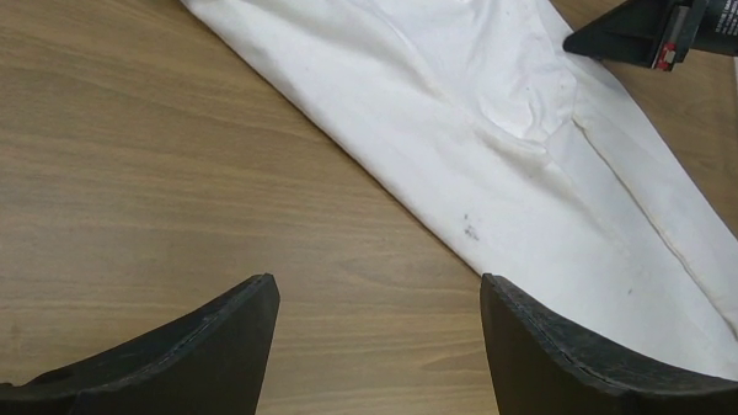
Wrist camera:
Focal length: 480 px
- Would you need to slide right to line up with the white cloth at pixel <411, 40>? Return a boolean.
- True
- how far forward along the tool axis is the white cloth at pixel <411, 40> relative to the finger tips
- 9.8 in.
